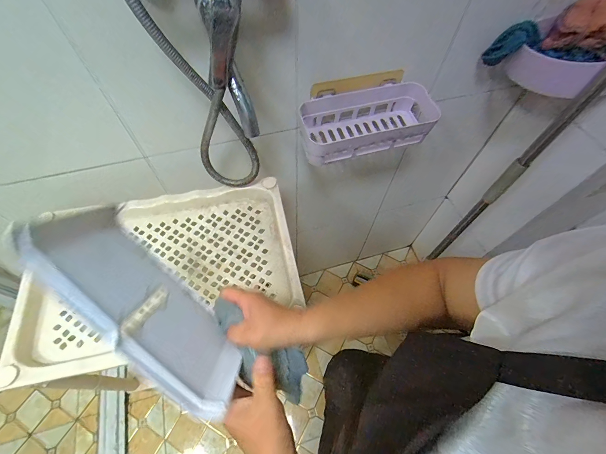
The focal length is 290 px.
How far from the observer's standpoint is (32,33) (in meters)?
0.385

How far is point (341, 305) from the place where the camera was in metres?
0.354

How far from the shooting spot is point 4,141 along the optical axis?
1.663 ft

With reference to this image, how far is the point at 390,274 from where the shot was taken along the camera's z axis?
0.372 m

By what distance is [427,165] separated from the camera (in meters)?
0.978

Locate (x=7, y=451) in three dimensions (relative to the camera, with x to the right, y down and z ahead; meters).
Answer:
(-1.091, 0.828, 1.071)

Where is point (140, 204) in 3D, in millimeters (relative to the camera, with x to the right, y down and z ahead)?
(-325, -45, 580)

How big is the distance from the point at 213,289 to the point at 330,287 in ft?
3.165

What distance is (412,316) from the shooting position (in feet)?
1.147

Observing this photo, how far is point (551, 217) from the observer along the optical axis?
0.873 m

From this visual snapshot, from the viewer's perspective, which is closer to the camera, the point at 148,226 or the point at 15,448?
the point at 148,226

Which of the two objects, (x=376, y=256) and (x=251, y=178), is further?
(x=376, y=256)

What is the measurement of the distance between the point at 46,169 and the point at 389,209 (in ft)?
3.537

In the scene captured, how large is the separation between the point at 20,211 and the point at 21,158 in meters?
0.132

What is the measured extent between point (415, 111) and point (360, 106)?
133 mm

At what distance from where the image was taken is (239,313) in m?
0.347

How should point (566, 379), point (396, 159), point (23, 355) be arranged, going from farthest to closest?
point (396, 159) > point (23, 355) > point (566, 379)

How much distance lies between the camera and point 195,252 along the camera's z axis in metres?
0.559

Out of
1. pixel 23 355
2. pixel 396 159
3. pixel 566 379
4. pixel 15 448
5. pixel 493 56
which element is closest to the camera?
pixel 566 379

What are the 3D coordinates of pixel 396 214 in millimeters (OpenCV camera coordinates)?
(396, -53, 1230)

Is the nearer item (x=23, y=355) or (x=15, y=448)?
(x=23, y=355)

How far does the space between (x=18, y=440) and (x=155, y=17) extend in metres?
1.543

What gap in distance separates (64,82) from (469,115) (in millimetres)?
855
